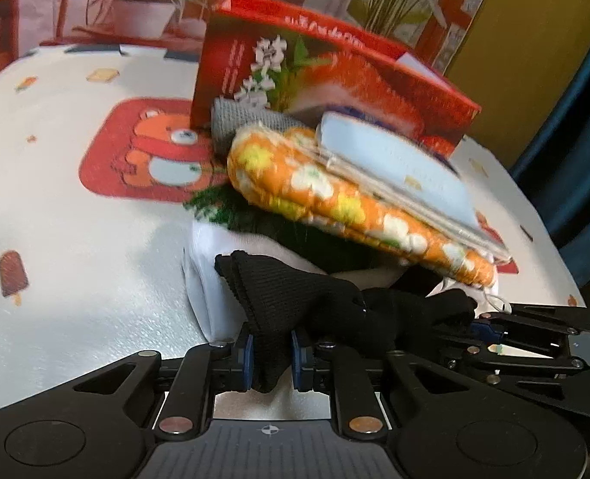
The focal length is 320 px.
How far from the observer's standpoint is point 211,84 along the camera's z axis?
0.903 ft

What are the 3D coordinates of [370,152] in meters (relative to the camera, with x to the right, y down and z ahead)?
(0.056, -0.064, 0.230)

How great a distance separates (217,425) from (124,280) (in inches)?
6.25

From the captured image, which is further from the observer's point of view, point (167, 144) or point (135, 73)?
point (135, 73)

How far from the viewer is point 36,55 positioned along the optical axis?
1.158 ft

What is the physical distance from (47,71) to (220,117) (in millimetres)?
339

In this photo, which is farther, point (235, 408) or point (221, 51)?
point (221, 51)

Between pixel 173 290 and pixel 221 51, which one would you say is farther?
pixel 221 51

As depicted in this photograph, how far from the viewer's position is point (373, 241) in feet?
0.58

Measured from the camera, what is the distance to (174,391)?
7.0cm

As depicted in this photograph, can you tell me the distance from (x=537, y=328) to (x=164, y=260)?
10.23 inches

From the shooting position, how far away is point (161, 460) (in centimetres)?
4.5

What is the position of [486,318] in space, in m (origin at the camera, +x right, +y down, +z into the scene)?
(0.133, 0.052, 0.190)

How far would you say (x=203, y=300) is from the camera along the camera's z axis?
17.6 centimetres

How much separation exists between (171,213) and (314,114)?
17.5 centimetres

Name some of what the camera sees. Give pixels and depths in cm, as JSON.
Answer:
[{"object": "black sock", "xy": [277, 303], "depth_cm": 14.0}, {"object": "white cloth", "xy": [212, 290], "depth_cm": 15.6}]

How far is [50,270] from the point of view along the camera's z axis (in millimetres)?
168

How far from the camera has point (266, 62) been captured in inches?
10.40
